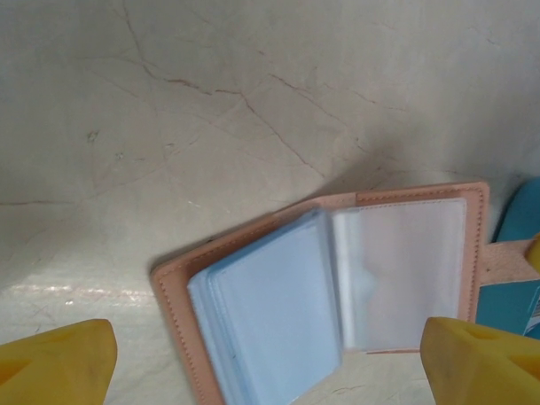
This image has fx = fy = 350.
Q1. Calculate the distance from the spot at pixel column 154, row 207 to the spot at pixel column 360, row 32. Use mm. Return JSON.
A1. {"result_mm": 118}

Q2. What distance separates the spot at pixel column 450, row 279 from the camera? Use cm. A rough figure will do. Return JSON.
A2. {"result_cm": 17}

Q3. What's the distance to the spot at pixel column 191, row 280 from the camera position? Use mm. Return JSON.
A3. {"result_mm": 137}

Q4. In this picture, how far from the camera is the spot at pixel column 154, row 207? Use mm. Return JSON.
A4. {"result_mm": 127}

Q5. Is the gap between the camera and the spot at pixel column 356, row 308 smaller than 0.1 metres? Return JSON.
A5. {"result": false}

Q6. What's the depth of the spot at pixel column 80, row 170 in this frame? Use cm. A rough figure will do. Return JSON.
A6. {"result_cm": 11}

